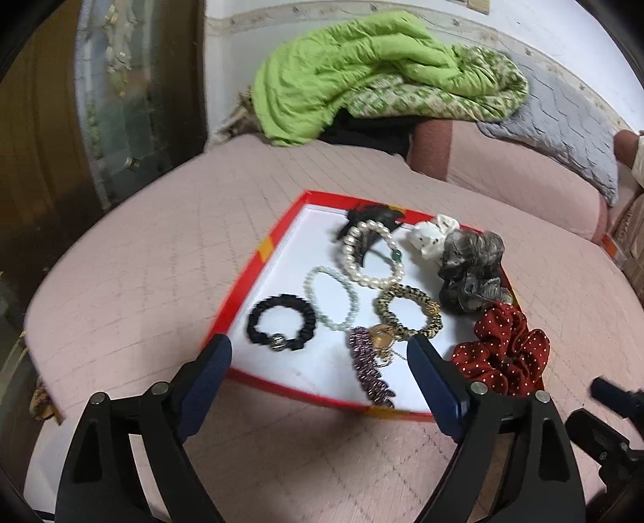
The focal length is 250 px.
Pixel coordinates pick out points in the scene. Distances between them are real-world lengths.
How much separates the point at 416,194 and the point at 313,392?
41.7cm

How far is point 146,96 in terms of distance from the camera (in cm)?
55.4

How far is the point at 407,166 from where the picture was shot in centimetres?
60.0

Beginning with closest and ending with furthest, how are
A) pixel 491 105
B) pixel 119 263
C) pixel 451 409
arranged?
pixel 451 409
pixel 119 263
pixel 491 105

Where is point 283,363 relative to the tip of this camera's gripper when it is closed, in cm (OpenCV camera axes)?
(-2.7, 3.4, 4.0)

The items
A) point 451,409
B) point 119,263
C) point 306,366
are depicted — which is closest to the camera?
point 451,409

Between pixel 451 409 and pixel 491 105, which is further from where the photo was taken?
pixel 491 105

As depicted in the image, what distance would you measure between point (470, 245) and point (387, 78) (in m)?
0.615

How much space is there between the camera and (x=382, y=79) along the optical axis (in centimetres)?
53.8

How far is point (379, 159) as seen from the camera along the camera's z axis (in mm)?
557

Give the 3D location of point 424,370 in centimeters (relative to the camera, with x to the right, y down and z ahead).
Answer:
(4.1, 4.0, 8.5)

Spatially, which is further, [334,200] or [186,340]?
[334,200]

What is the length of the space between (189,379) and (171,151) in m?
1.038

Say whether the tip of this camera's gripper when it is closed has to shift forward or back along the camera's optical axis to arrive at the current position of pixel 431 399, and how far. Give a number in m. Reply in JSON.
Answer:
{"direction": "back", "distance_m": 0.055}

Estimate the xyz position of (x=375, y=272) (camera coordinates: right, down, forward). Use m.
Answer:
(0.057, 0.003, 0.249)

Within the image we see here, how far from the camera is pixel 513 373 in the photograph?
128mm

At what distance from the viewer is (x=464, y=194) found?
1.641ft

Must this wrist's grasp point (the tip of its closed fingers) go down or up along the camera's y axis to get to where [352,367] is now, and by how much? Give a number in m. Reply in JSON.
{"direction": "down", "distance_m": 0.038}

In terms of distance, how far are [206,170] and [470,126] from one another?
0.683 m

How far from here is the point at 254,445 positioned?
0.126m

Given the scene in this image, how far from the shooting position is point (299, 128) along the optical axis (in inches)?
21.75

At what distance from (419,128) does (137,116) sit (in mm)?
926

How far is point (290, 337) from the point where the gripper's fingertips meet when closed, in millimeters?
63

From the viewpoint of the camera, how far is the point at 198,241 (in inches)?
11.00

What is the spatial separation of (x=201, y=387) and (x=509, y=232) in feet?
1.728

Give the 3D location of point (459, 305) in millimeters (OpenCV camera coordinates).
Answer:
(132, 34, 207)

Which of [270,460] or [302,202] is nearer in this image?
[270,460]
